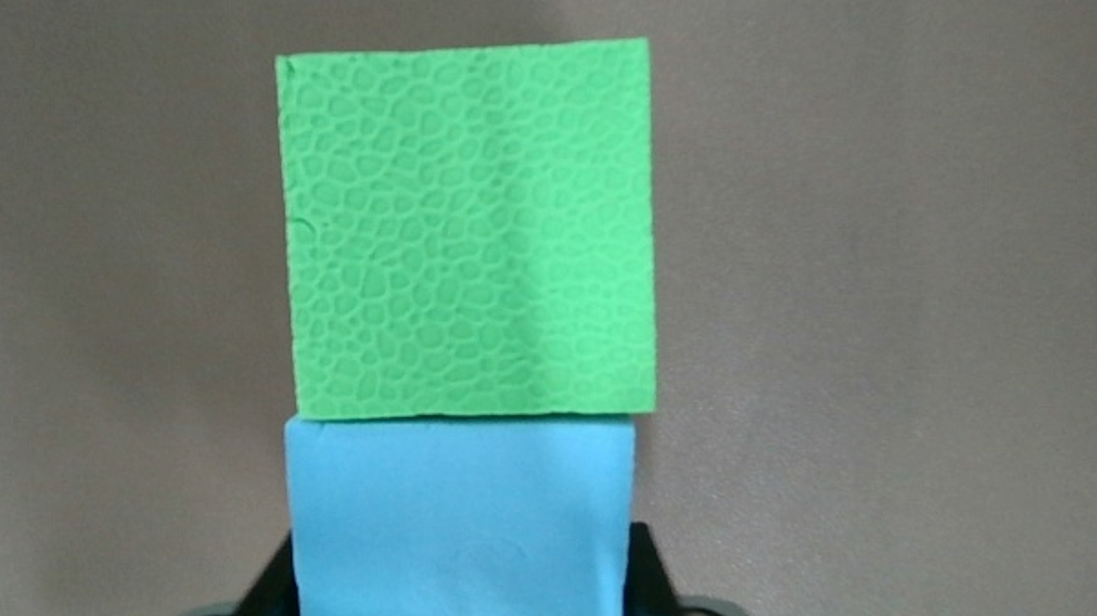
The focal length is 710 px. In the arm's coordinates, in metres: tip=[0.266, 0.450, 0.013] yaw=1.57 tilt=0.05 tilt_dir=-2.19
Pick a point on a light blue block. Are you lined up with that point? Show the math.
Light blue block: at (461, 543)
Where the gripper would land: (469, 552)
Error right in the picture ≈ 0.003 m
Error up in the picture ≈ 0.022 m
Picture right, in the arm's axes = (cos(yaw), sin(yaw)) = (cos(1.57), sin(1.57)) = (0.001, 1.000)
Picture up, in the arm's axes = (-sin(yaw), cos(yaw)) = (-1.000, 0.001)
Move = error right × picture right + error up × picture up = 0.003 × (0.001, 1.000) + 0.022 × (-1.000, 0.001) = (-0.022, 0.003) m
Goal = tip + move = (0.266, 0.450) + (-0.022, 0.003) = (0.244, 0.453) m
Distance to move = √((-0.022)² + 0.003²) = 0.022 m
Lined up (within 0.02 m)? 0.022 ≥ 0.02, so no
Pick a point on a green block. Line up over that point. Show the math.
Green block: at (468, 183)
Where the gripper would land: (469, 552)
Error right in the picture ≈ 0.005 m
Error up in the picture ≈ 0.082 m
Picture right, in the arm's axes = (cos(yaw), sin(yaw)) = (cos(1.57), sin(1.57)) = (0.001, 1.000)
Picture up, in the arm's axes = (-sin(yaw), cos(yaw)) = (-1.000, 0.001)
Move = error right × picture right + error up × picture up = 0.005 × (0.001, 1.000) + 0.082 × (-1.000, 0.001) = (-0.082, 0.005) m
Goal = tip + move = (0.266, 0.450) + (-0.082, 0.005) = (0.184, 0.455) m
Distance to move = √((-0.082)² + 0.005²) = 0.082 m
Lined up before moving (within 0.02 m)? 0.082 ≥ 0.02, so no
